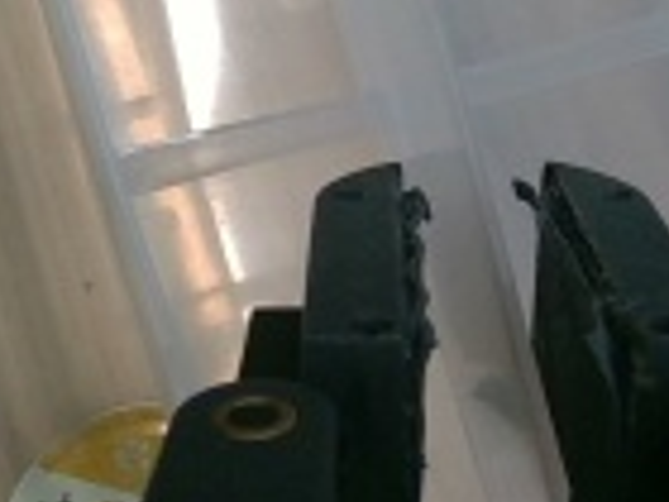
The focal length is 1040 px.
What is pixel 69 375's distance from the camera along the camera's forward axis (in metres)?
0.269

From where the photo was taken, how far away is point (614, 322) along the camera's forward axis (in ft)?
0.267

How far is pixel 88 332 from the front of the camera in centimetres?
27.2

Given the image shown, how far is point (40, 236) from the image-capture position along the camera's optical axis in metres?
0.273

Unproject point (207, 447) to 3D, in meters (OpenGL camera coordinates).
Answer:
(-0.008, -0.013, -0.070)

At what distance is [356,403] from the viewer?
79mm

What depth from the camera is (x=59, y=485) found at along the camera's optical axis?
0.824 ft

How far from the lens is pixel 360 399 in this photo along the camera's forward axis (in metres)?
0.079

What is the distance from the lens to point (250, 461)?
6.8cm

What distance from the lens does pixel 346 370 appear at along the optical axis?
0.079 m
